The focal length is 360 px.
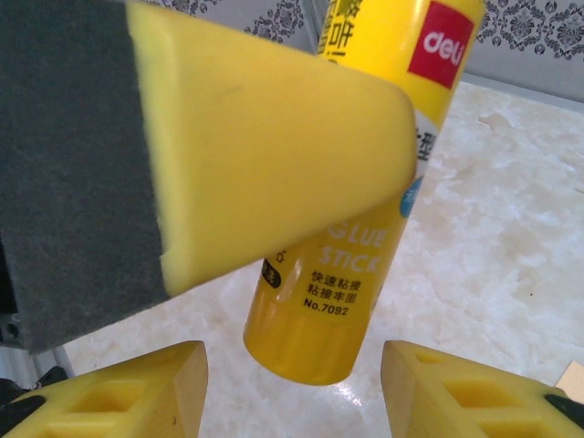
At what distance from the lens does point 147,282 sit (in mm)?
44

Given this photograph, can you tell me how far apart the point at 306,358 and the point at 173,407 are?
1.10 inches

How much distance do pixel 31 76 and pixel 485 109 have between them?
1.898ft

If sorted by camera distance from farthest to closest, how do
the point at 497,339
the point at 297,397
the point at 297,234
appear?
1. the point at 297,397
2. the point at 497,339
3. the point at 297,234

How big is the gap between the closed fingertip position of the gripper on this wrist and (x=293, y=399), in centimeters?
32.2

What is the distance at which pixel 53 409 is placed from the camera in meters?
0.06

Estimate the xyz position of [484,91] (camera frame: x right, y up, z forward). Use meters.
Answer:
(0.286, 0.196, 0.530)

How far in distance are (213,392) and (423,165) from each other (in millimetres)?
419

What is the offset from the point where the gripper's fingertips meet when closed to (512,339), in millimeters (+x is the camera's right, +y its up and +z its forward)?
(213, -78, 251)

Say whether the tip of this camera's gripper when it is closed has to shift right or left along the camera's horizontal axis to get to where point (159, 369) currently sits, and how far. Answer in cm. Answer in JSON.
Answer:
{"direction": "left", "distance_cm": 2.8}

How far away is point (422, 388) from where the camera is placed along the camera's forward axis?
0.220 ft

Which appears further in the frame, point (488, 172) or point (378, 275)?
point (488, 172)

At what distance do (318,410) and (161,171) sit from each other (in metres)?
0.38

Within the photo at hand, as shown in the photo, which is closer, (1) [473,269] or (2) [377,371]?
(2) [377,371]

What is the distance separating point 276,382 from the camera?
1.287ft

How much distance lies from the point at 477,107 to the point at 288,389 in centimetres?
46.1

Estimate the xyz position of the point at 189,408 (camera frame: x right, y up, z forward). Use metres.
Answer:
(-0.023, -0.041, 0.079)

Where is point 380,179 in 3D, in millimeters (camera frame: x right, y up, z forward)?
(12, 6, 50)

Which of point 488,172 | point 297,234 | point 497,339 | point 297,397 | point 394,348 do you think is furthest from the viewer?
point 488,172

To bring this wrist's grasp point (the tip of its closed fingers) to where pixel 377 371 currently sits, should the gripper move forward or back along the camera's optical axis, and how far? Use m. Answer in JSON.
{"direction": "forward", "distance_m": 0.273}

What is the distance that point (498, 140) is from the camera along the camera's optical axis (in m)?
0.47

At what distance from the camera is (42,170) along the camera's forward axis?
0.05 m

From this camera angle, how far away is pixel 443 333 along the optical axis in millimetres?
367

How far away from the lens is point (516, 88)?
0.52 meters

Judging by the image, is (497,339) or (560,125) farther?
(560,125)

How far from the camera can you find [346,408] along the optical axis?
357mm

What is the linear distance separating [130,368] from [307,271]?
0.04m
